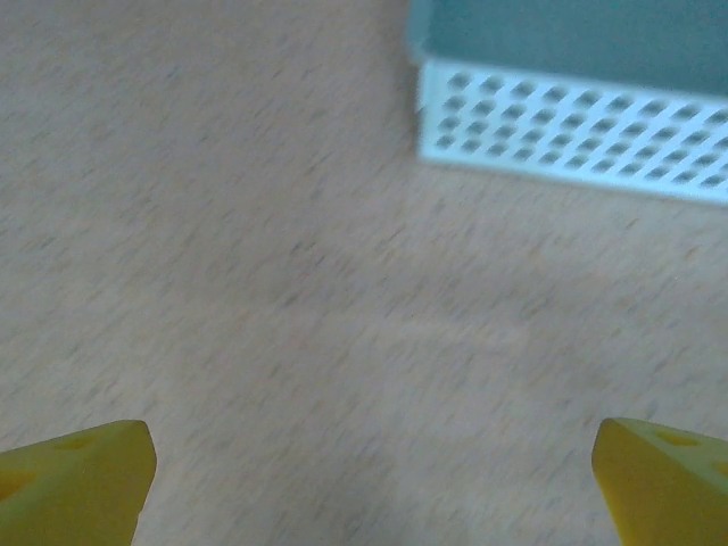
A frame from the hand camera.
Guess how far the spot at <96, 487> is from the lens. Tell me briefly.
The spot at <96, 487> sits 3.0 inches from the camera.

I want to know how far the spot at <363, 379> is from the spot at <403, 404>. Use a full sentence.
The segment joining the spot at <363, 379> and the spot at <403, 404> has a length of 0.9 inches.

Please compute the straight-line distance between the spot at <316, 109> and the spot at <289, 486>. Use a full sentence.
The straight-line distance between the spot at <316, 109> and the spot at <289, 486> is 8.8 inches.

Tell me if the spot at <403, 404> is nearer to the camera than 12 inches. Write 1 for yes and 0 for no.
1

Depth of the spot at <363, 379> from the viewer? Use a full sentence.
The camera sees the spot at <363, 379> at a depth of 8.9 inches.

